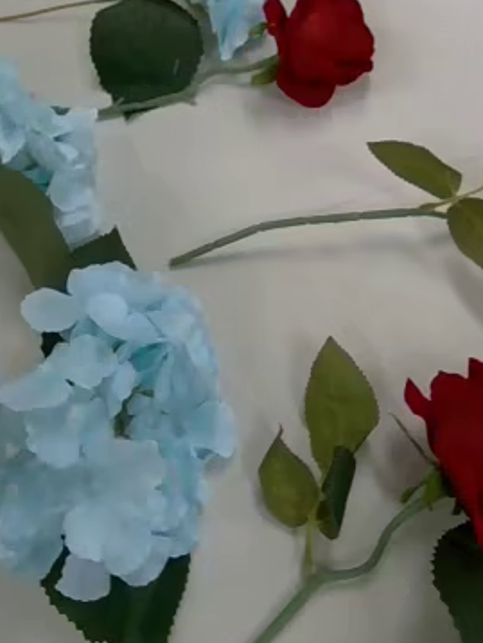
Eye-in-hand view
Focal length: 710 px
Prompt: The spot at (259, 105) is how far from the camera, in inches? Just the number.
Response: 20.5

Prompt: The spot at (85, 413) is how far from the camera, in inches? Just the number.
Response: 13.5

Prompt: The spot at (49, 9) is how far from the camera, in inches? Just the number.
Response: 23.5

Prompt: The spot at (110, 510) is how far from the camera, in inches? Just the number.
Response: 13.7

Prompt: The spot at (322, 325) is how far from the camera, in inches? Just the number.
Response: 17.4

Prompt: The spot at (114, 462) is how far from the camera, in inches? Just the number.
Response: 13.4

